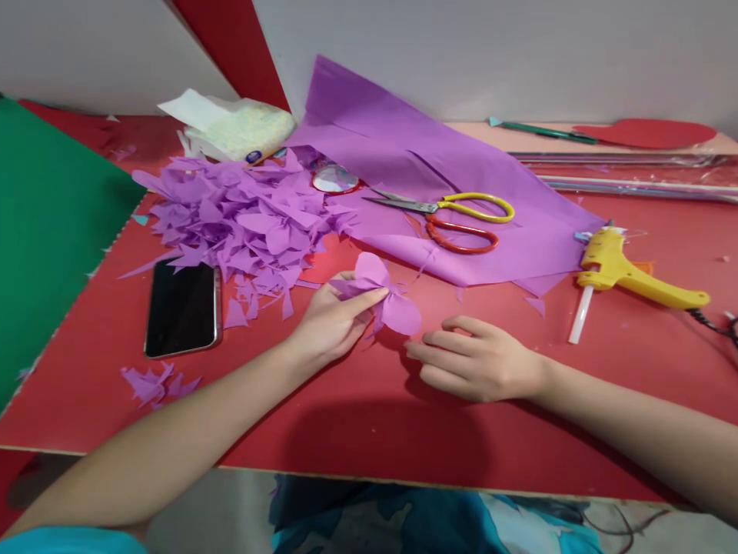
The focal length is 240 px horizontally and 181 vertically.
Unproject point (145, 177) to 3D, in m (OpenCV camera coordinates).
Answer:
(-0.286, -0.169, 0.338)

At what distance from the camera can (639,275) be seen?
232 millimetres

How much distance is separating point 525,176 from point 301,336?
37.0 centimetres

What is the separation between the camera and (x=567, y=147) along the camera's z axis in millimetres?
304

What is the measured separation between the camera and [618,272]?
236 millimetres

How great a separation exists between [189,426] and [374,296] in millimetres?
188

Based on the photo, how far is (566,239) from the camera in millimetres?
282

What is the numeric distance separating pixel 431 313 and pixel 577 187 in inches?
11.89

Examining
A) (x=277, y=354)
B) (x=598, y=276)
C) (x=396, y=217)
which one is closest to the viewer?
(x=277, y=354)

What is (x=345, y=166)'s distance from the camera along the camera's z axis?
33.9cm

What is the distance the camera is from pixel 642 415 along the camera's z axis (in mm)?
158

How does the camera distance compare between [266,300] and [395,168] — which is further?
[395,168]

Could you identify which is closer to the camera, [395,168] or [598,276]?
[598,276]

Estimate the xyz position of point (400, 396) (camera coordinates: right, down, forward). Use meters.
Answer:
(0.030, 0.149, 0.226)

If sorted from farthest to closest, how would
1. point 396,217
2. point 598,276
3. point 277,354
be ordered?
1. point 396,217
2. point 598,276
3. point 277,354

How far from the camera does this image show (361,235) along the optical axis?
11.50 inches

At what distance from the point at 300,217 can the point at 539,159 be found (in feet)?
1.08

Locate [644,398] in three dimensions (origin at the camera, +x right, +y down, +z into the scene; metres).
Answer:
(0.202, 0.118, 0.162)

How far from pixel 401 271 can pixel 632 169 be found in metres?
0.35

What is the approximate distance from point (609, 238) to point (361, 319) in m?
0.30

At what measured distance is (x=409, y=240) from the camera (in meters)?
0.29

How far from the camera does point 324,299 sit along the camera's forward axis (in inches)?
8.98

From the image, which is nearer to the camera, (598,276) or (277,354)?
(277,354)
